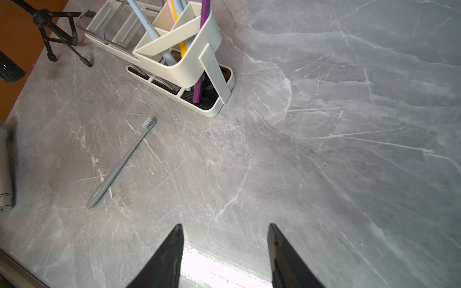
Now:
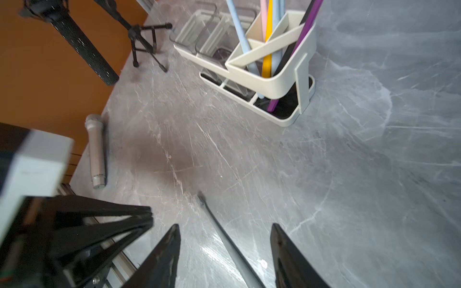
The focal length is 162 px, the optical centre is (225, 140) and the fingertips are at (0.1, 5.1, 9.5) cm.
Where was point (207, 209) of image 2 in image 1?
[138, 210]
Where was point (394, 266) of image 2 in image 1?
[294, 226]
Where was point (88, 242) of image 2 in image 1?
out of view
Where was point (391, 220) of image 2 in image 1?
[292, 188]
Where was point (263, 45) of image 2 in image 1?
[168, 34]
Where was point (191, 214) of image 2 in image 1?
[122, 219]
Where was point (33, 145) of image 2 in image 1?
out of view
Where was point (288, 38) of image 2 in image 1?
[190, 27]
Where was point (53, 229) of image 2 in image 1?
out of view
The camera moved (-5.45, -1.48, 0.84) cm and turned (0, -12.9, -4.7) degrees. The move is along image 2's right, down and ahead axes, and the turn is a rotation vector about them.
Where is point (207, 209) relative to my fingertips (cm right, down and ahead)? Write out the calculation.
Same point in image 1: (138, 210)
Lens distortion: small
Without the rotation = (138, 210) rotated by (0, 12.9, 4.7) degrees = (176, 198)
Parallax in x = 176 - 207 = -31 px
Pixels from centre = 176 - 225 = -49 px
Depth = (focal length * move right - pixels from centre * move ahead) / parallax = (162 * (-5.45) - (-49) * 0.84) / (-31) = (-882.9 - (-41.16)) / (-31) = -841.74 / (-31) = 27.2 cm
Right of the camera ~ -3.0 cm
Down from the camera ~ 10.8 cm
From the fingertips = (right, down, depth) - fingertips = (-3.0, 10.8, 27.2) - (0.1, 5.1, 9.5) = (-3.1, 5.7, 17.7) cm
Between the fingers? no
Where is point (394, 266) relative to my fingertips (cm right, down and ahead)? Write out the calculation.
Same point in image 1: (294, 226)
Lens distortion: small
Without the rotation = (294, 226) rotated by (0, 12.9, 4.7) degrees = (334, 245)
Parallax in x = 334 - 394 = -60 px
Pixels from centre = 334 - 225 = 109 px
Depth = (focal length * move right - pixels from centre * move ahead) / parallax = (162 * (-5.45) - 109 * 0.84) / (-60) = (-882.9 - 91.56) / (-60) = -974.46 / (-60) = 16.2 cm
Right of the camera ~ 16.9 cm
Down from the camera ~ 11.8 cm
From the fingertips = (right, down, depth) - fingertips = (16.9, 11.8, 16.2) - (0.1, 5.1, 9.5) = (16.8, 6.7, 6.7) cm
Between the fingers? no
